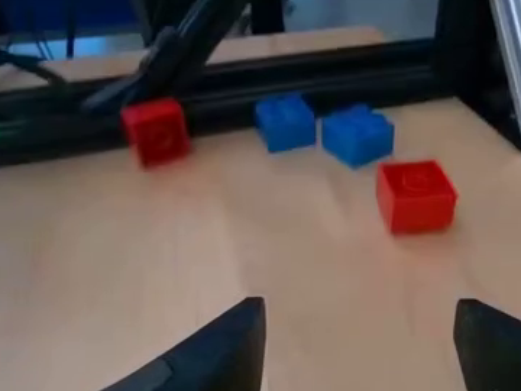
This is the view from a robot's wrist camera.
Query: What is the remaining forward travel for the fingers to reach the small blue block located at (x=287, y=123)? Use a full sentence.
Result: In the pointing direction, the distance still to close between the jaws and the small blue block located at (x=287, y=123) is 197 millimetres.
Query: How would you describe where the red block located at (x=416, y=190) is, relative to the fingers, on all three gripper axes? Use a full sentence.
Result: The TCP reaches the red block located at (x=416, y=190) after a tool-frame translation of 37 millimetres to the right, 3 millimetres up and 125 millimetres forward.
Query: What lateral correction lines the TCP up with the small blue block located at (x=287, y=123)? Use a full sentence.
Result: To line the gripper up with the small blue block located at (x=287, y=123), it needs to move 30 millimetres to the left.
